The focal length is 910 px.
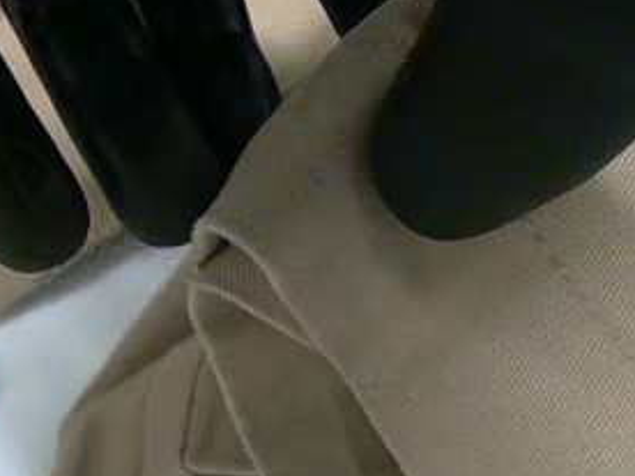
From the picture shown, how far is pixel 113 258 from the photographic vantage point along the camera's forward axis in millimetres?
242

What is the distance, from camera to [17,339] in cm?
23.0

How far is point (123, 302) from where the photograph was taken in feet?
0.758

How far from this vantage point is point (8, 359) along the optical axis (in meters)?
0.226

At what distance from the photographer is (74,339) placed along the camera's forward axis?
226mm
